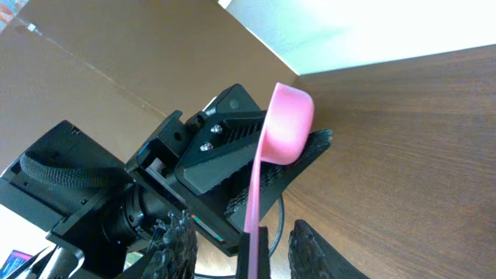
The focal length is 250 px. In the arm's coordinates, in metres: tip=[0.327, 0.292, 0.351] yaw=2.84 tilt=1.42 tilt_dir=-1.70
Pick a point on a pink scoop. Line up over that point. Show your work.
Pink scoop: pixel (287, 127)
Spot straight below the gripper: (245, 231)
Gap right in the image: about 0.022 m
Gap up in the image: about 0.054 m
Image right, in the arm's axes = (cos(yaw), sin(yaw)) = (cos(2.84), sin(2.84)) = (-0.955, 0.297)
Image up, in the arm's axes = (-sin(yaw), cos(yaw)) = (-0.297, -0.955)
Move = gap right * image right + gap up * image up = 0.022 * (-0.955, 0.297) + 0.054 * (-0.297, -0.955) = (-0.037, -0.045) m
New position = tip + move = (0.327, 0.292) + (-0.037, -0.045) = (0.290, 0.247) m
Distance to move = sqrt((-0.037)^2 + (-0.045)^2) = 0.058 m
Already lined up (within 0.02 m)? 0.058 >= 0.02, so no
